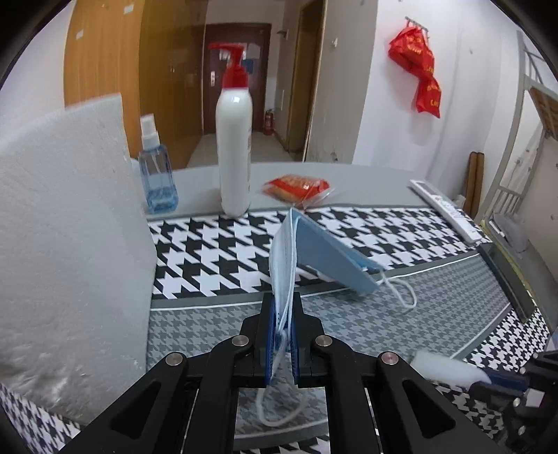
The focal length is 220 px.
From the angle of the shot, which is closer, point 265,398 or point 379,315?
point 265,398

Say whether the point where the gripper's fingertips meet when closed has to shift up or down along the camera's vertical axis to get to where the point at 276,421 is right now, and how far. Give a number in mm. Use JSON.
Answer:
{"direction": "down", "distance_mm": 78}

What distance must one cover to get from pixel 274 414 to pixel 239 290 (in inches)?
4.15

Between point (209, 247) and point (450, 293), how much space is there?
0.28 meters

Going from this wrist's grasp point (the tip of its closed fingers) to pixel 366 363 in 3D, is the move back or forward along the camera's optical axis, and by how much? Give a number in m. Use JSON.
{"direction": "back", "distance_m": 0.064}

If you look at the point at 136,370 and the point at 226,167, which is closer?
the point at 136,370

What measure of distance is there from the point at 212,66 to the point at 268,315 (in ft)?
12.32

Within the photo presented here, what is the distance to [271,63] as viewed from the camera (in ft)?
8.33

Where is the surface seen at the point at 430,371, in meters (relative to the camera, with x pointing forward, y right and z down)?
(0.110, 0.113, 0.097)

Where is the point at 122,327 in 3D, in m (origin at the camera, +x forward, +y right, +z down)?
(0.098, -0.096, 0.051)

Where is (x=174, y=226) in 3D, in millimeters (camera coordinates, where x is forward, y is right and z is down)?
(234, -126, -20)

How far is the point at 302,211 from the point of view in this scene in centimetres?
27.1

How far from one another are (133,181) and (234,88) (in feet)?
0.43

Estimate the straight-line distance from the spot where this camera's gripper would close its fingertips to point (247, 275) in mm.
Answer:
68

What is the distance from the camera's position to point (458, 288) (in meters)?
0.19

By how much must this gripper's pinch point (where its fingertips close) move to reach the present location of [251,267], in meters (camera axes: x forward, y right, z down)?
(0.067, -0.027, -0.012)

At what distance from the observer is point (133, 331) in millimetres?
110

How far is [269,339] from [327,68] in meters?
1.88

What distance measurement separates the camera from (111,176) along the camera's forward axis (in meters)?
0.10

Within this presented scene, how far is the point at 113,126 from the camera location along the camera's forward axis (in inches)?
3.57

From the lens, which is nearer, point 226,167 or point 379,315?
point 379,315

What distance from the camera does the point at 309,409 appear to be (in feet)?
0.36

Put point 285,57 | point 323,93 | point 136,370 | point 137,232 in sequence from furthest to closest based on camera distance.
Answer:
1. point 285,57
2. point 323,93
3. point 137,232
4. point 136,370

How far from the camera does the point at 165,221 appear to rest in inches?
9.39

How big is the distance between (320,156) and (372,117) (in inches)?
26.47

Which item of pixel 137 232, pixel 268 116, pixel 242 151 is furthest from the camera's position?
pixel 268 116

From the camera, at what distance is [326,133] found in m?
1.50
